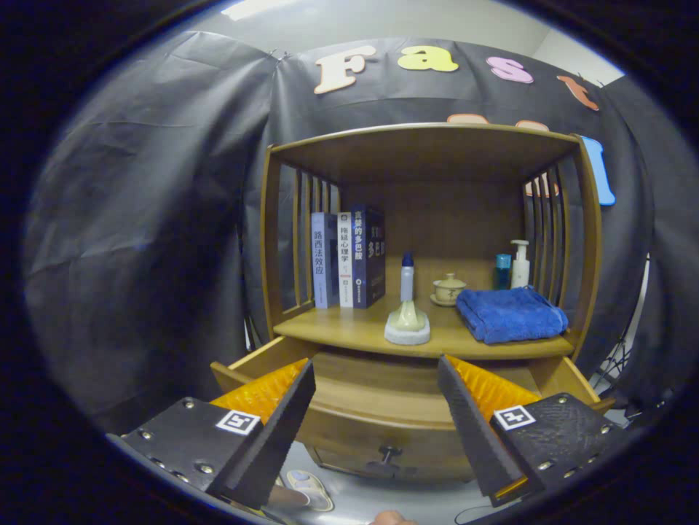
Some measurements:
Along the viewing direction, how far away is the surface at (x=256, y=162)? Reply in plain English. The camera is 74.3 cm from the surface at (x=256, y=162).
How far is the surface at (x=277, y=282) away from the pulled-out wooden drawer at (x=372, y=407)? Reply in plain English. roughly 31.7 cm
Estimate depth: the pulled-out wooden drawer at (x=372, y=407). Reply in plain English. Approximately 33.1 cm.
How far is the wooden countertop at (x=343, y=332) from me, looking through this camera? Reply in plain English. It's 41.7 cm away.
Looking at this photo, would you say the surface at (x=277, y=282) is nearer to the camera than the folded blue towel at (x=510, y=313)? No.
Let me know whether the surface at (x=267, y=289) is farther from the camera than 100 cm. No.
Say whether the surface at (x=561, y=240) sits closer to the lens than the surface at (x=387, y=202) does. Yes.
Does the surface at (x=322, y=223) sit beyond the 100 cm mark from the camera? No.
